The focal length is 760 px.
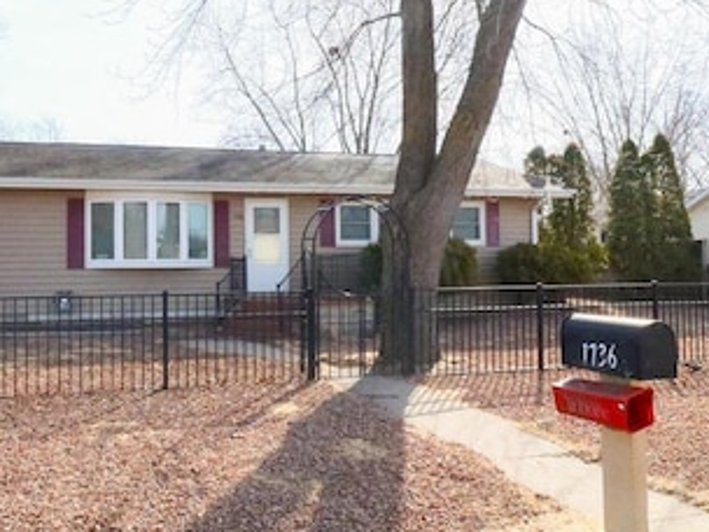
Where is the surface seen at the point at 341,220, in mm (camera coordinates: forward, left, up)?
(16987, 337, 1012)

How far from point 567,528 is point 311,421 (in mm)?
2942

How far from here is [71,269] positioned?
1467 cm

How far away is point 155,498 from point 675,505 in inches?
124

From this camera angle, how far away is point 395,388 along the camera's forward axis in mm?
8642

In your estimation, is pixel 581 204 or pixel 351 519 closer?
pixel 351 519

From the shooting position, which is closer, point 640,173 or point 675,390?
point 675,390

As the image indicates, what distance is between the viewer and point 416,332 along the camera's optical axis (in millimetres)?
9624

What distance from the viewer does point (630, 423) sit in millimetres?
3711

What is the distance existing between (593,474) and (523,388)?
331cm

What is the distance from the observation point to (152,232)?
1525 centimetres

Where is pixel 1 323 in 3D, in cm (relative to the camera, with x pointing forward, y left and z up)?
(1323, 651, -106)

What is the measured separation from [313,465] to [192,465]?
0.86 m

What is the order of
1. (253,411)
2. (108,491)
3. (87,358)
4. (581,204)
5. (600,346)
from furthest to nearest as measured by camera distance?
(581,204), (87,358), (253,411), (108,491), (600,346)

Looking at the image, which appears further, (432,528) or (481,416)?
(481,416)

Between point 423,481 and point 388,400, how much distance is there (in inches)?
113

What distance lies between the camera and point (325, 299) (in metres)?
14.4

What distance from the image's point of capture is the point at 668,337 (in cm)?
373

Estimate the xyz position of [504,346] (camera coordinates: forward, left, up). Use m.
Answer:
(12.13, -2.27, -1.25)

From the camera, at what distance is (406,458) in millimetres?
5694

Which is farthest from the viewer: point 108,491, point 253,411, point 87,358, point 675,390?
point 87,358

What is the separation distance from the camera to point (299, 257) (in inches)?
645

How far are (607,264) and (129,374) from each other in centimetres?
1564
